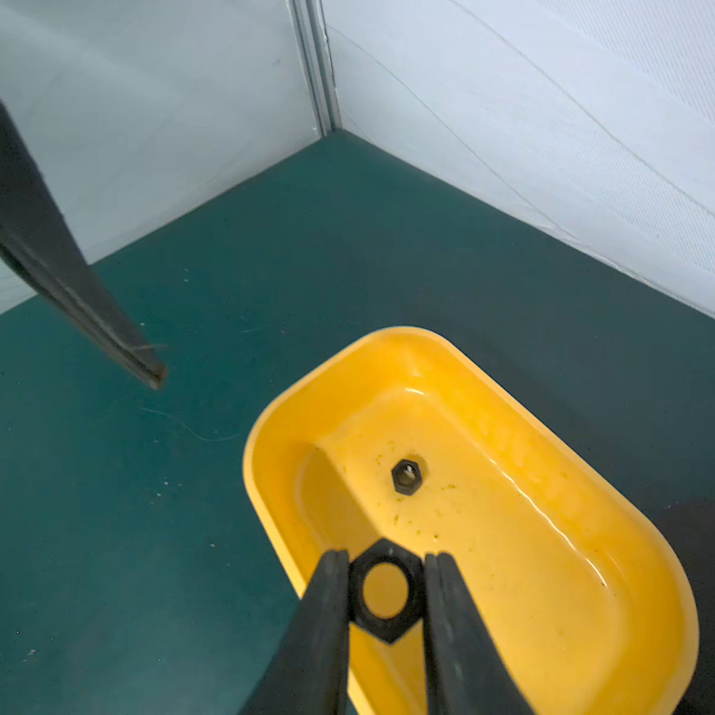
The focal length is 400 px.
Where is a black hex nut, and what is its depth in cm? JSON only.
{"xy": [386, 631], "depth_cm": 7.7}
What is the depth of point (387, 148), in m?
0.597
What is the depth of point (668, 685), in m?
0.176
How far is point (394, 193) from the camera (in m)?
0.563
